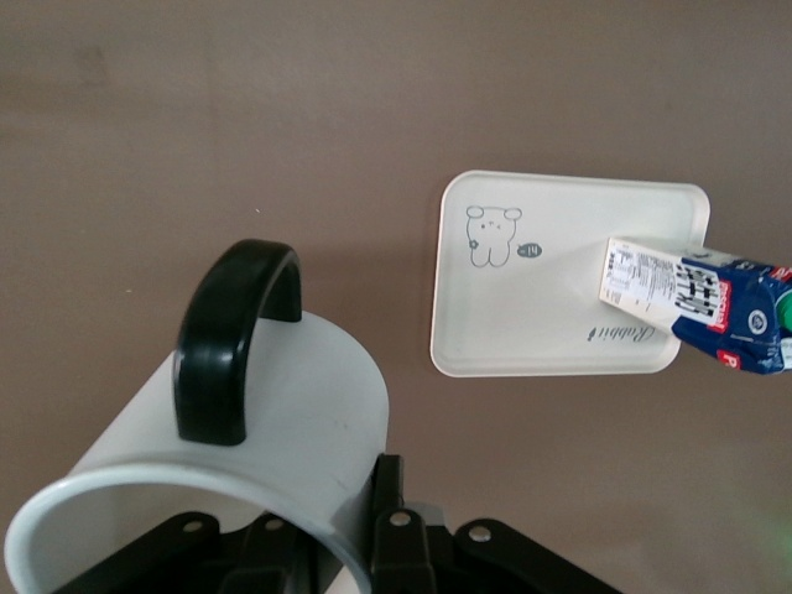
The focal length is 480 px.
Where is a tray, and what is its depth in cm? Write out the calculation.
Pixel: (517, 309)
Edges: (563, 374), (576, 177)
Apparent size = √((576 − 563)² + (374 − 177)²) = 197 px
Physical size ≈ 22.1 cm
Depth = focal length × physical size / apparent size = 480 × 22.1 / 197 = 53.8 cm
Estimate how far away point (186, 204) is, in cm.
44.0
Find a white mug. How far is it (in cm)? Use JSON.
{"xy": [309, 396], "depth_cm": 13.8}
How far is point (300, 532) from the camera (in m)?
0.113
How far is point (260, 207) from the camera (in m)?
0.452
